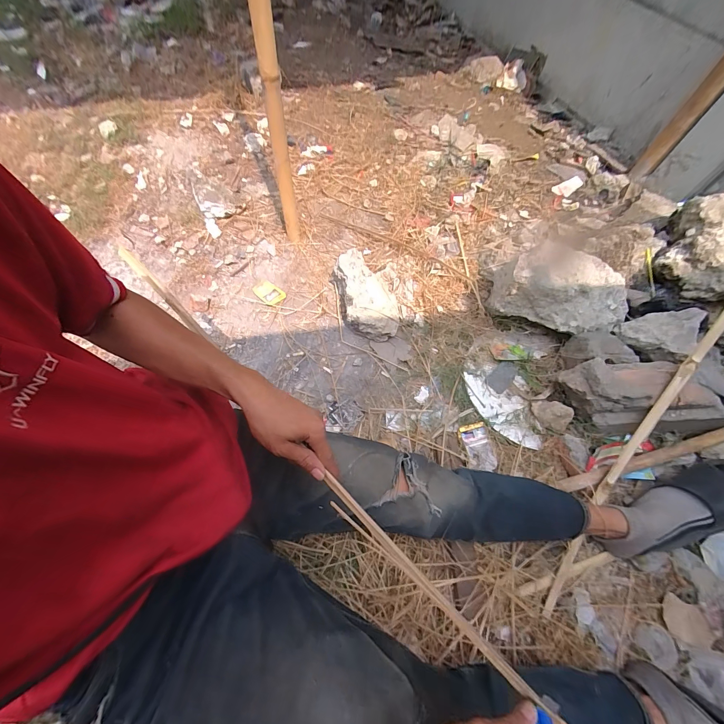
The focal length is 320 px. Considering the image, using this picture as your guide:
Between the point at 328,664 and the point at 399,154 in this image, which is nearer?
the point at 328,664

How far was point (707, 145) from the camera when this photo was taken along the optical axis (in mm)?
1101

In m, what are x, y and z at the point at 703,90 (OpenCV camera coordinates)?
(1.162, -0.923, 1.079)

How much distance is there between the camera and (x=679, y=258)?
907 mm

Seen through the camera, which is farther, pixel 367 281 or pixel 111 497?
pixel 367 281

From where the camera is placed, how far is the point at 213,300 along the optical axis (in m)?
0.992

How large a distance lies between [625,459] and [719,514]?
6.56 inches

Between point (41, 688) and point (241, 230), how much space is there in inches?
44.63

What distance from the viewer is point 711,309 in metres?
0.896

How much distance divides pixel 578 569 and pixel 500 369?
490mm

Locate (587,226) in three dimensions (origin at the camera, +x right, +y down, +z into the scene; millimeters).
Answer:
(842, -504, 1182)

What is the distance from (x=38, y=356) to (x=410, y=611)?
0.705m

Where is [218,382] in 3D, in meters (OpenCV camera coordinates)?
(-0.169, 0.024, 0.373)

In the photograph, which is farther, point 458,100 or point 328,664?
point 458,100

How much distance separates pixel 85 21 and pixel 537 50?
7.658 ft

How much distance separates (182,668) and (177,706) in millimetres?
35

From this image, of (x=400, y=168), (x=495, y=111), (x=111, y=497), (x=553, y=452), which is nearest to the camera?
(x=111, y=497)

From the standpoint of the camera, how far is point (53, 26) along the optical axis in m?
1.626

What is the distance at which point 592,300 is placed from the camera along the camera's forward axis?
0.883 meters

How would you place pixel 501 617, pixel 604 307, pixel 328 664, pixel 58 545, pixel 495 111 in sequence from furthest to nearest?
pixel 495 111 > pixel 604 307 > pixel 501 617 > pixel 328 664 > pixel 58 545

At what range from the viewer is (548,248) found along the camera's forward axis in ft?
2.899

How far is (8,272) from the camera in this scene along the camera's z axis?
0.708ft

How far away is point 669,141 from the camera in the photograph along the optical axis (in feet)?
3.876
